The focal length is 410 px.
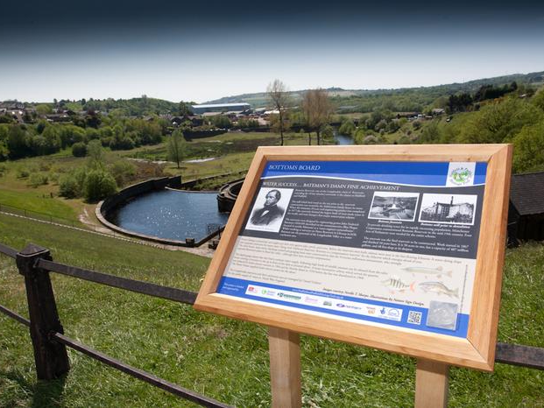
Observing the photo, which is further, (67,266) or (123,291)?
(123,291)

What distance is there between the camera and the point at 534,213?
19.3 m

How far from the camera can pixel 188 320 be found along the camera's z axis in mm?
4072

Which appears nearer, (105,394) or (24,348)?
(105,394)

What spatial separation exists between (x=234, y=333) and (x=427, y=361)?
8.63 feet

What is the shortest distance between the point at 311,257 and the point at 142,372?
1.27 meters

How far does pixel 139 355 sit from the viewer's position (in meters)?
3.41

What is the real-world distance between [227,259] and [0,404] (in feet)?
7.82

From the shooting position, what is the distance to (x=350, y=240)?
1.58 m

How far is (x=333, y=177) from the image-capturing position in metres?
1.79

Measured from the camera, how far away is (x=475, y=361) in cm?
118

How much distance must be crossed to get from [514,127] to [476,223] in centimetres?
5089

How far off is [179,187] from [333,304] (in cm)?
5707

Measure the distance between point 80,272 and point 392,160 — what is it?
1943 millimetres

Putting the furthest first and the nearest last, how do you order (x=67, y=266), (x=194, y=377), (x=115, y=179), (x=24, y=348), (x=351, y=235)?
1. (x=115, y=179)
2. (x=24, y=348)
3. (x=194, y=377)
4. (x=67, y=266)
5. (x=351, y=235)

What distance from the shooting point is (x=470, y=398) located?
8.83ft

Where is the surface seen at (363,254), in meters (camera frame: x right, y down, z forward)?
(0.34, 0.19, 1.52)

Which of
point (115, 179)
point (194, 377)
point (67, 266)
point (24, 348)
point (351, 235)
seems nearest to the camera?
point (351, 235)

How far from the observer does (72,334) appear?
391cm

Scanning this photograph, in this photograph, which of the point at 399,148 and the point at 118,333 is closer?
the point at 399,148

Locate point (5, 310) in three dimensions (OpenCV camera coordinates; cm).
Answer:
(-202, 81, 317)

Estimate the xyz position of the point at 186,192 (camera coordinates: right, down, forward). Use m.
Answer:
(-11.06, -1.52, 53.42)

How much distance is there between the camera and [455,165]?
151 cm
